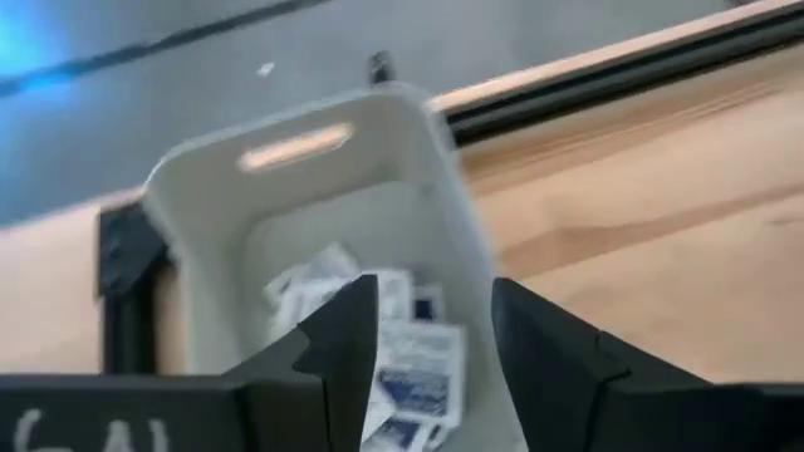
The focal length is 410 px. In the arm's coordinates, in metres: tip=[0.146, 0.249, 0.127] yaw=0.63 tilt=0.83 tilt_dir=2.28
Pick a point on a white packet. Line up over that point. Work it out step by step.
White packet: at (420, 347)
Spot straight below the gripper: (444, 368)
Error right in the image: about -0.013 m
Error up in the image: about 0.011 m
Image right, in the arm's axes = (cos(yaw), sin(yaw)) = (cos(0.63), sin(0.63)) = (0.808, 0.589)
Image up, in the arm's axes = (-sin(yaw), cos(yaw)) = (-0.589, 0.808)
Move = error right * image right + error up * image up = -0.013 * (0.808, 0.589) + 0.011 * (-0.589, 0.808) = (-0.017, 0.001) m
New position = tip + move = (0.146, 0.249) + (-0.017, 0.001) = (0.129, 0.250) m
Length of the move = sqrt((-0.017)^2 + 0.001^2) = 0.017 m
Already lined up (within 0.02 m)? 0.017 < 0.02, so yes
